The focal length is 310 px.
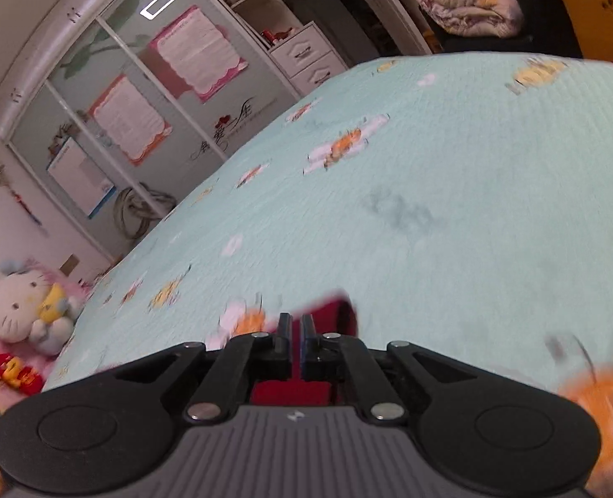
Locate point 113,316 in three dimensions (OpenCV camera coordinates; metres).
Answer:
(-0.568, 0.202, 0.780)

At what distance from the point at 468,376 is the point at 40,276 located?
2010mm

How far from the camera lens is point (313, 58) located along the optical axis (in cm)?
189.9

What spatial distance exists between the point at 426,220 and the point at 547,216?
4.36 inches

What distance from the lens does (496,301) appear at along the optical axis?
16.6cm

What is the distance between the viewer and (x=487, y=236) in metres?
0.203

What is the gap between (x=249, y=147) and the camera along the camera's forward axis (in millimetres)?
1161

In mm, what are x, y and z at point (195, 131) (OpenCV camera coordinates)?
(-810, -857, 2066)

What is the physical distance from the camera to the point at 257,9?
77.37 inches

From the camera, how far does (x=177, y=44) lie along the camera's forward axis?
171.3cm

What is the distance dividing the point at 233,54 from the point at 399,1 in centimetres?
124.6

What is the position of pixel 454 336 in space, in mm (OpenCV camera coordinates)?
(91, 53, 171)

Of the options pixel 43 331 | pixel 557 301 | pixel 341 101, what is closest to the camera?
pixel 557 301

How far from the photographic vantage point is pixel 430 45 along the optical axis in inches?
68.71

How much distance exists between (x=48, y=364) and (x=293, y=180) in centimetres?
165.3

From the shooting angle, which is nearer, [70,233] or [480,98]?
[480,98]

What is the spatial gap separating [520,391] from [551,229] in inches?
6.46

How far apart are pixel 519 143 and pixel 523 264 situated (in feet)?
0.476

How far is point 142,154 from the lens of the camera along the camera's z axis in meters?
2.079

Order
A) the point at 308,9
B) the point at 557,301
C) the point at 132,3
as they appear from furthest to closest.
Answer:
the point at 308,9
the point at 132,3
the point at 557,301

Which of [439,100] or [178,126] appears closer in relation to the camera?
[439,100]

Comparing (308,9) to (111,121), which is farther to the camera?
(308,9)

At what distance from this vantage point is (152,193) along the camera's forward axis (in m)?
2.240
